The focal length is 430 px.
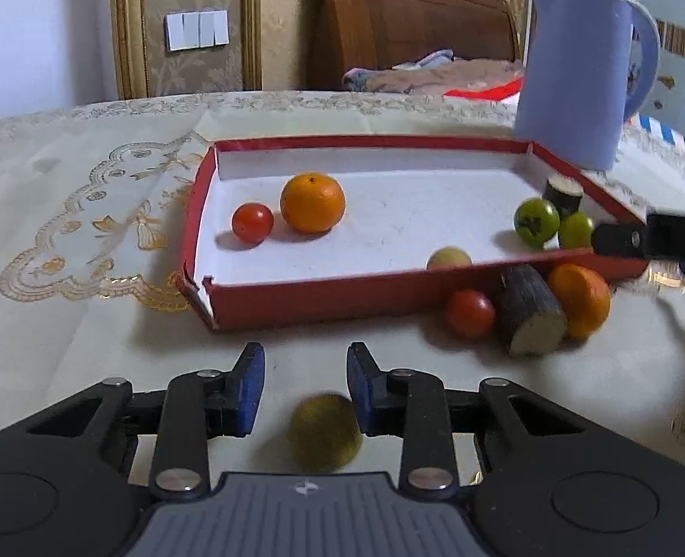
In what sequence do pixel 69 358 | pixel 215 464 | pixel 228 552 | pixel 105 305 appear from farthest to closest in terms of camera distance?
pixel 105 305 → pixel 69 358 → pixel 215 464 → pixel 228 552

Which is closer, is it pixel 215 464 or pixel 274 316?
pixel 215 464

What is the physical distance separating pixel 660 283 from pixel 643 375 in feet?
0.39

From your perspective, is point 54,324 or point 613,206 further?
point 613,206

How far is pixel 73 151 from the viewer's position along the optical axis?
40.7 cm

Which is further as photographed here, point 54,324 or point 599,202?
point 599,202

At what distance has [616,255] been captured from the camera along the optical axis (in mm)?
191

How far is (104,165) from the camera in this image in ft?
1.21

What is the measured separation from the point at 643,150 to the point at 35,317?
831mm

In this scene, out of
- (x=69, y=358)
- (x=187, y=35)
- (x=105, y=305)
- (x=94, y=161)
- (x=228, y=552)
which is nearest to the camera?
(x=228, y=552)

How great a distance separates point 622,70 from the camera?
0.40m

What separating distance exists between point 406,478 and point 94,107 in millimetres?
724

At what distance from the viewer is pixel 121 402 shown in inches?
3.25

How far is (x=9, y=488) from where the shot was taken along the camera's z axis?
0.05 meters

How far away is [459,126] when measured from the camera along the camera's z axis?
538 millimetres

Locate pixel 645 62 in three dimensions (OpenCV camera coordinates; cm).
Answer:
(42.7, -28.1, 42.5)

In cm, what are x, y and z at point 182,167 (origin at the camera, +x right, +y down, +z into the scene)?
(-14.3, -9.9, 35.8)

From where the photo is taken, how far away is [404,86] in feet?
3.62

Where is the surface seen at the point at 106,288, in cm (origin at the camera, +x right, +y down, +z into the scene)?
(-13.5, 0.7, 22.0)

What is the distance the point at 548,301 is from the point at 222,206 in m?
0.23

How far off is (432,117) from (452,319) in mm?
438

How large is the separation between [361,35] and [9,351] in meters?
1.32

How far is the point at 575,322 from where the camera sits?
0.21 meters
